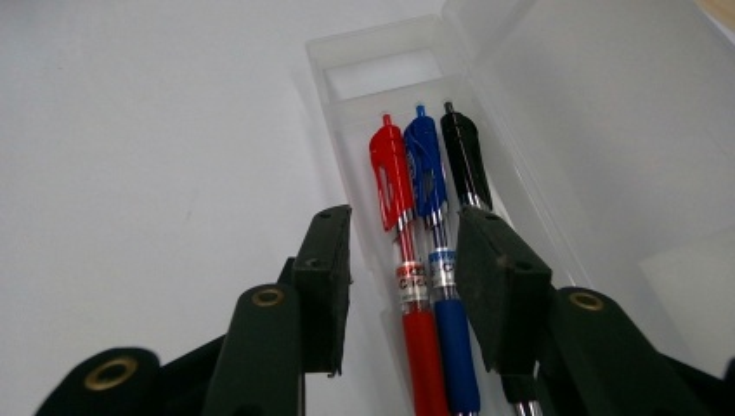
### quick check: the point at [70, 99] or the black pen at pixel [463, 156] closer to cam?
the black pen at pixel [463, 156]

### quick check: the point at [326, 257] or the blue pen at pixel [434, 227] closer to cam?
the point at [326, 257]

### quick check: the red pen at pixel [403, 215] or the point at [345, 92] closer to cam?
the red pen at pixel [403, 215]

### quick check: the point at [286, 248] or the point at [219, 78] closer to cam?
the point at [286, 248]

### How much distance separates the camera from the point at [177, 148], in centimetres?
about 18.8 centimeters

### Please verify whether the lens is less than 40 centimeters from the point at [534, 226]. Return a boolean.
true

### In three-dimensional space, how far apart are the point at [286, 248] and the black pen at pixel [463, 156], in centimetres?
about 8.8 centimeters

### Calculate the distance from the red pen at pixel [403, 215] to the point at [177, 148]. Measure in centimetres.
about 11.9 centimeters

